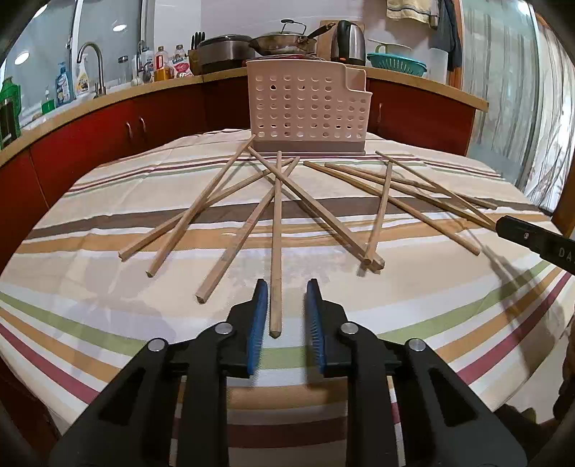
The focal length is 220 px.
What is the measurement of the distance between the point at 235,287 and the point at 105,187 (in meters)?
0.314

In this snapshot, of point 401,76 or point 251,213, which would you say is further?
point 401,76

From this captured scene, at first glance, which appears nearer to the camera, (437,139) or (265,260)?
(265,260)

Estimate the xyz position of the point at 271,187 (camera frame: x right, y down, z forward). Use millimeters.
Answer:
(-18, -50, 239)

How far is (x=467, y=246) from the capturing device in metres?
0.158

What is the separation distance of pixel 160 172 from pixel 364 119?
32.3 cm

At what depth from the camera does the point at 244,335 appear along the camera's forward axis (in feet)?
0.255

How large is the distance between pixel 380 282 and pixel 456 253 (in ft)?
0.295

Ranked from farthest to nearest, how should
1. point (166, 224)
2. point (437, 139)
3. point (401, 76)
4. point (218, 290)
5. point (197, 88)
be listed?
point (197, 88) → point (437, 139) → point (401, 76) → point (166, 224) → point (218, 290)

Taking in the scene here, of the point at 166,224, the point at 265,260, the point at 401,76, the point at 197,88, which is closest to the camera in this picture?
the point at 265,260

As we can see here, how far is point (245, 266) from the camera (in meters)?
0.149

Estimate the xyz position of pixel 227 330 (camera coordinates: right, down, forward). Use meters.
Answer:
(-0.023, 0.037, 0.077)

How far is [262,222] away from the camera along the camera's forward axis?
18.9cm

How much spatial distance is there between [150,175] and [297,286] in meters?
0.288

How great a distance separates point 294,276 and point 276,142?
23.3 cm

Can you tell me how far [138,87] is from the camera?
1.701 feet

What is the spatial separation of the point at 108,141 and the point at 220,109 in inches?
20.43

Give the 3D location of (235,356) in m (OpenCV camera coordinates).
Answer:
(-0.018, 0.043, 0.067)

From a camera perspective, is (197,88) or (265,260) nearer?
(265,260)

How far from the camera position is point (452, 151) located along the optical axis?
0.561 meters

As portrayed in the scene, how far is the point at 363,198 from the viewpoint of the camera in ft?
0.721

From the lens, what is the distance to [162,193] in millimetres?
234

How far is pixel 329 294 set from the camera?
0.430 ft
